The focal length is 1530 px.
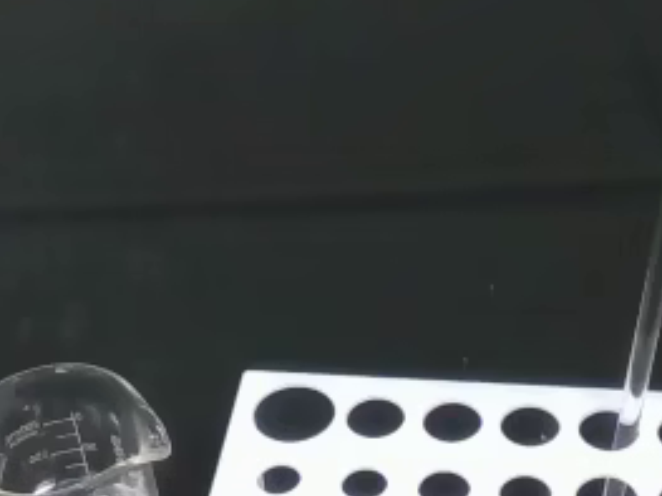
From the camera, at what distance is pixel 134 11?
0.962m

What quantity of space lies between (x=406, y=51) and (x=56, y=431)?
39.1 centimetres

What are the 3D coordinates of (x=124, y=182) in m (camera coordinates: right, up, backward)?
(-0.110, 0.035, -0.828)

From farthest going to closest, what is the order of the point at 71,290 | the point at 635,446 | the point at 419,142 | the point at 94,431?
the point at 419,142, the point at 71,290, the point at 94,431, the point at 635,446

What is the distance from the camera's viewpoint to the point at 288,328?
0.733 m

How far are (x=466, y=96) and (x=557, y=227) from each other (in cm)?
12.5

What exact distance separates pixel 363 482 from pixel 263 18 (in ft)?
1.510

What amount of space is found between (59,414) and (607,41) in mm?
451

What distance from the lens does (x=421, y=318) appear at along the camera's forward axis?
28.85 inches

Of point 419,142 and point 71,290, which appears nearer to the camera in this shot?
point 71,290

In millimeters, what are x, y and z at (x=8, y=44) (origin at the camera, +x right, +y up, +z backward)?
(-192, 122, -940)

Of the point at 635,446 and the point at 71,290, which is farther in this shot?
the point at 71,290

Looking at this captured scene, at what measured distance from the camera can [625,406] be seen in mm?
544

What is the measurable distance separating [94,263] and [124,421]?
21.4 centimetres

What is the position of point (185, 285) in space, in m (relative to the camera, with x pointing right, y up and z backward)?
(-0.072, -0.019, -0.762)

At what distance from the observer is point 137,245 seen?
0.788 m

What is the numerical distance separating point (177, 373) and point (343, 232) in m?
0.124

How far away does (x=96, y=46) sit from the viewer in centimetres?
93.4

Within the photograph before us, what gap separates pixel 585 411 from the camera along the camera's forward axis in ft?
1.834

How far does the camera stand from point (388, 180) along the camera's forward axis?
816 millimetres

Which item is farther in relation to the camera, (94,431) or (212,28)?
(212,28)

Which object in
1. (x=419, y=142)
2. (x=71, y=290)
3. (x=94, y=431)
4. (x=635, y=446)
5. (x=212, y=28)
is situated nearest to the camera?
(x=635, y=446)

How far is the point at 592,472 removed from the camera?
0.537 metres
